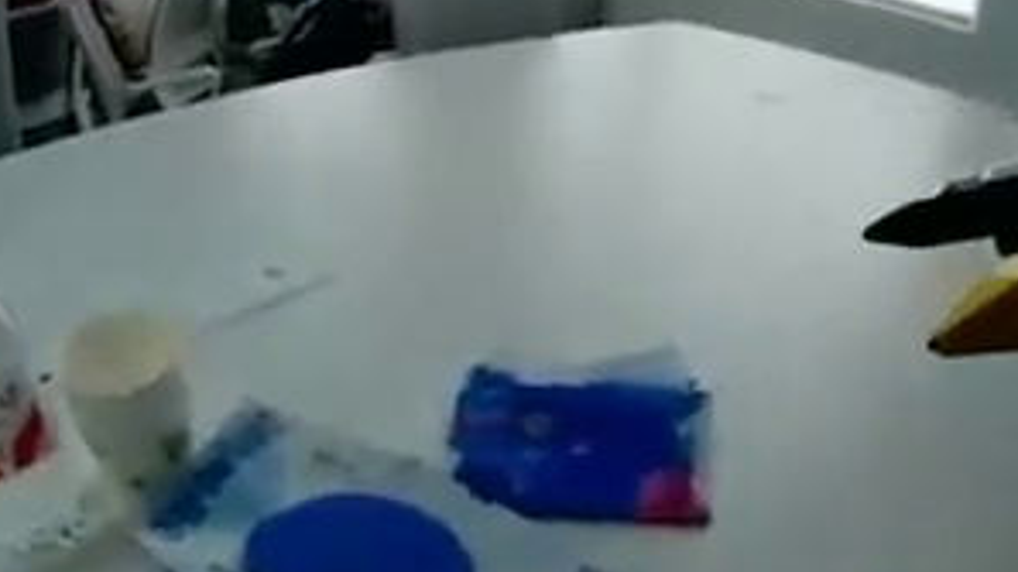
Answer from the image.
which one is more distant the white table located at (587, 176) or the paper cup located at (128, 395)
The white table.
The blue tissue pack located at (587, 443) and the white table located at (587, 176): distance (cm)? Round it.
41 cm.
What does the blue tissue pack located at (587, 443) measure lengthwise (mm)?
139 mm.
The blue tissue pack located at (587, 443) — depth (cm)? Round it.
37 cm.
